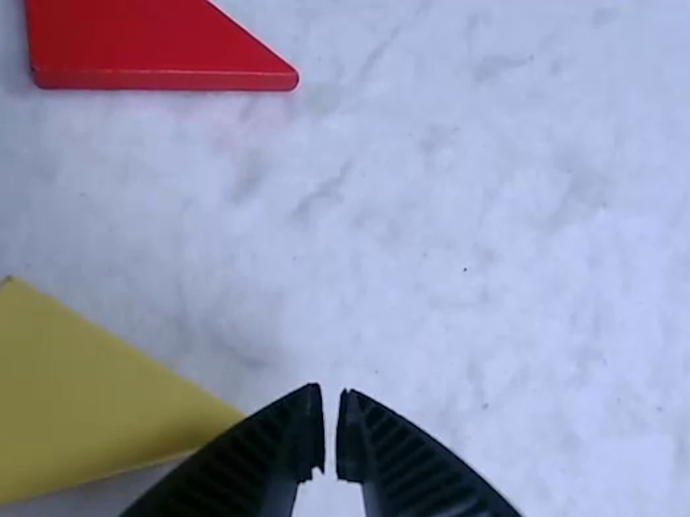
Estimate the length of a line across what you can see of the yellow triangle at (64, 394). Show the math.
True size ≈ 4.5 cm
Edges: (36, 289), (88, 481)
Size in the image = √((88 − 36)² + (481 − 289)²) = 199 px
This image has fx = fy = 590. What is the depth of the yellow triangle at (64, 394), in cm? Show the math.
Depth = focal length × true size ÷ size in the image = 590 × 4.5 ÷ 199 = 13.3 cm
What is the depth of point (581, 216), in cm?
19.5
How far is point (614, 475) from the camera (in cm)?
17.6
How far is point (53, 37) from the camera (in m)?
0.151
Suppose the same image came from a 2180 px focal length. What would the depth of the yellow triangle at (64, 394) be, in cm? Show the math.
Depth = focal length × true size ÷ size in the image = 2180 × 4.5 ÷ 199 = 49.3 cm
